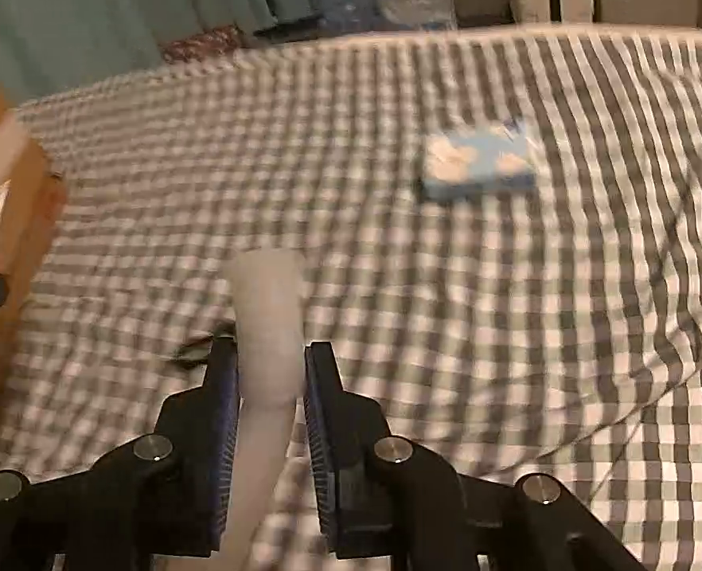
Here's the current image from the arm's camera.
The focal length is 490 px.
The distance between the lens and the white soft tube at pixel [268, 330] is 126 millimeters.
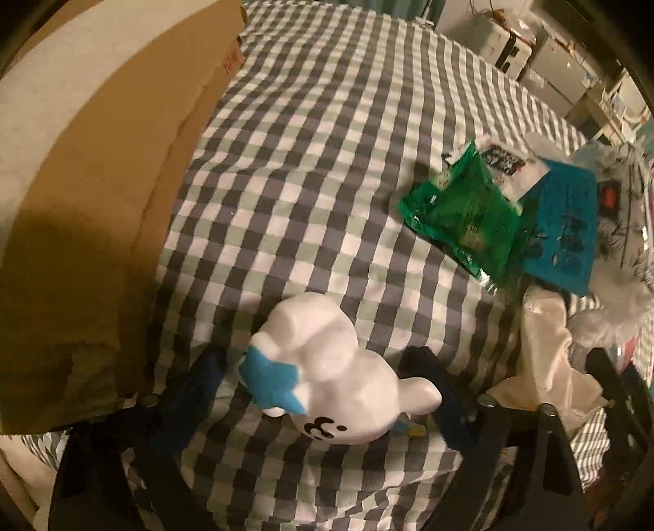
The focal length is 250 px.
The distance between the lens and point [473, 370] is 100 millimeters.
